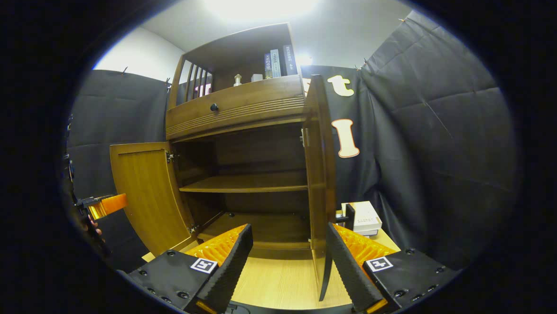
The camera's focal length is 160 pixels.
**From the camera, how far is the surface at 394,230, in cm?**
73

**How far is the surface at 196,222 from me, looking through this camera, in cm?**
61

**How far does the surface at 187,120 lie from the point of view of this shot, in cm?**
48

